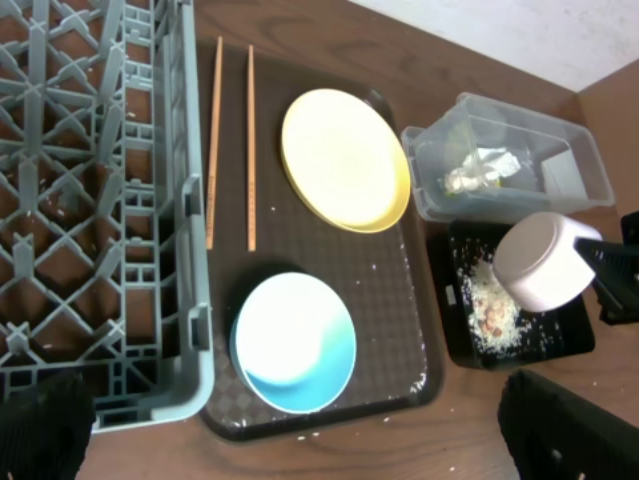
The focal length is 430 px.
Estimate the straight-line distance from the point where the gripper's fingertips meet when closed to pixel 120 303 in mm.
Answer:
285

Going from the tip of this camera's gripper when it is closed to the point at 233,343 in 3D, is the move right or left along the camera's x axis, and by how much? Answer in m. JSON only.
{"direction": "left", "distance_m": 0.066}

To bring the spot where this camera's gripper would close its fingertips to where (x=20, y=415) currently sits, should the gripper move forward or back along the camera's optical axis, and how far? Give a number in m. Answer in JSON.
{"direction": "back", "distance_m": 0.026}

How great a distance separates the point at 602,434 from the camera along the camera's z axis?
0.069 m

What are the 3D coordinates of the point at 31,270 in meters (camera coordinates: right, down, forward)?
(-0.200, 0.021, 0.285)

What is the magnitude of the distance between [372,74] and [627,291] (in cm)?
40.5

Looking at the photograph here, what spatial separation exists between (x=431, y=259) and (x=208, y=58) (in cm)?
36.1

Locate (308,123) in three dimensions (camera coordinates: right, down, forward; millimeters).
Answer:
(-15, -138, 512)

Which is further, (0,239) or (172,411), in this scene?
(0,239)

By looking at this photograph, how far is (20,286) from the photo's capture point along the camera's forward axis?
30.1cm

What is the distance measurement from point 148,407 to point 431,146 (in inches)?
18.53

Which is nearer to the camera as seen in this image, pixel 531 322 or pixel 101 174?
pixel 101 174

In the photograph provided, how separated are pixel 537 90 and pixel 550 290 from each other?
0.580 m

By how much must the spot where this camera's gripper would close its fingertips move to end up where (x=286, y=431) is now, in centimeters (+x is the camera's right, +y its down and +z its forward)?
(-2.3, 14.0, 29.5)

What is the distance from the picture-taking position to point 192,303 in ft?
0.964

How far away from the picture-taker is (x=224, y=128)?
0.448 m

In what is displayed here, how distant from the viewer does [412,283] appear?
0.534 meters

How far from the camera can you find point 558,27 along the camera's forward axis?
0.776m

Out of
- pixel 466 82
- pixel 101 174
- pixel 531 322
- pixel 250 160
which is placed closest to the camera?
pixel 101 174

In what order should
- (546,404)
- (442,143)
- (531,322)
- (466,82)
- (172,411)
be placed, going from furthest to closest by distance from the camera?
(466,82)
(531,322)
(442,143)
(172,411)
(546,404)

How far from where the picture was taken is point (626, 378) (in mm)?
741

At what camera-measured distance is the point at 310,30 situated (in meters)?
0.575

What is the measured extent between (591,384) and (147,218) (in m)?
0.688

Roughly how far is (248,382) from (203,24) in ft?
1.279

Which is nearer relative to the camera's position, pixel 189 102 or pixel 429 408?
pixel 189 102

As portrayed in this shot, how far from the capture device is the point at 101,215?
0.340 m

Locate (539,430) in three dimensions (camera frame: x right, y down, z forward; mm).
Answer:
(42, 36, 85)
